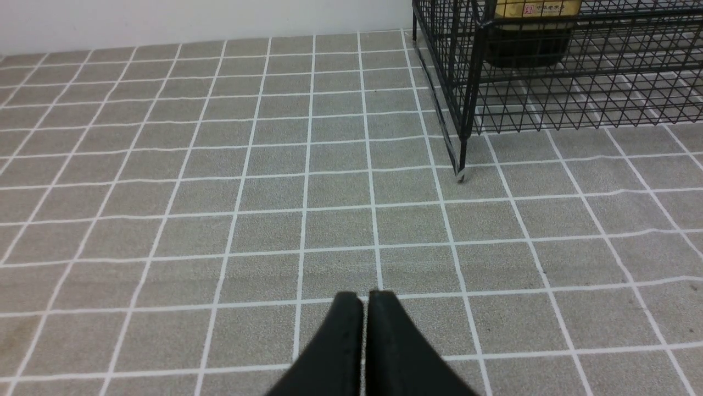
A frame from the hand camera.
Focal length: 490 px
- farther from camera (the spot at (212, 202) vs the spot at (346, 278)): spot at (212, 202)
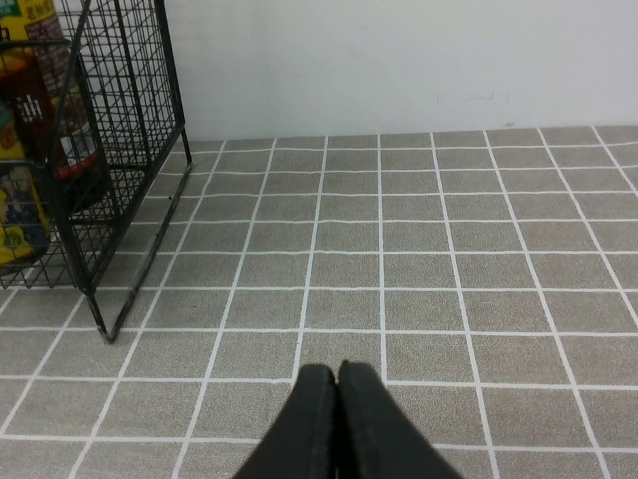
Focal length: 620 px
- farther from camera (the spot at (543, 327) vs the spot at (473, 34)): spot at (473, 34)
